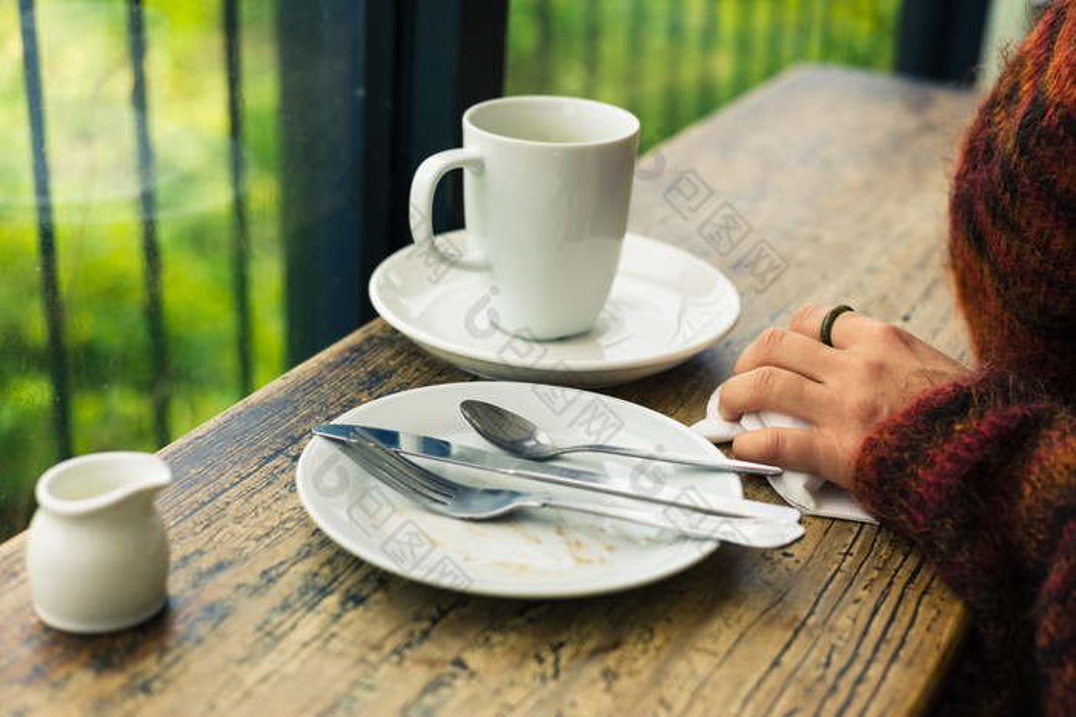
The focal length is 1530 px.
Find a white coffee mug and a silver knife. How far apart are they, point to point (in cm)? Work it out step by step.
White coffee mug: at (537, 206), depth ~ 72.5 cm
Silver knife: at (549, 474), depth ~ 62.2 cm
Offset across the image ~ 11.9 cm
Depth offset = 72.5 - 62.2 = 10.3 cm
Straight-line distance = sqrt(offset across the image**2 + depth offset**2) = sqrt(11.9**2 + 10.3**2) = 15.7 cm
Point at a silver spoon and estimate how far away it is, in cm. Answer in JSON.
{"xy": [543, 443], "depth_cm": 66.3}
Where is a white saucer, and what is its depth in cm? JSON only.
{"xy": [526, 533], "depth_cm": 61.1}
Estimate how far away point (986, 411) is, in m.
0.625
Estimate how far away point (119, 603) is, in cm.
55.2
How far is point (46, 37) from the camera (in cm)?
77.7
